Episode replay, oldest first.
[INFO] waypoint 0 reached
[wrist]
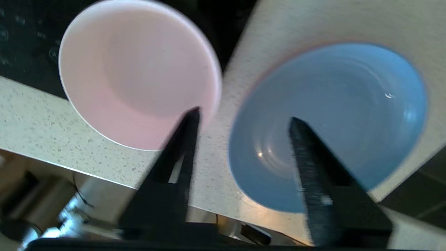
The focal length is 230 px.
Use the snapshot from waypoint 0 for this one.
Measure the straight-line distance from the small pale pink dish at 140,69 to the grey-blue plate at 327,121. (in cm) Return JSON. {"answer_cm": 20.9}
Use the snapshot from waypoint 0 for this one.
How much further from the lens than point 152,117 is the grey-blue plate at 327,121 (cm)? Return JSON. {"answer_cm": 3.4}
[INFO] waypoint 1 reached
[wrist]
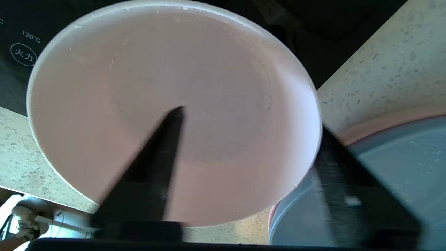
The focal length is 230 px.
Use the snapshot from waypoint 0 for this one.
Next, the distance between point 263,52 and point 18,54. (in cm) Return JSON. {"answer_cm": 22.9}
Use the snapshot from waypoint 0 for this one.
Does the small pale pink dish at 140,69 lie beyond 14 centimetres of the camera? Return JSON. {"answer": true}
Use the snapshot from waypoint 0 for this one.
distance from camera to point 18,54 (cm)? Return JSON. {"answer_cm": 20.8}
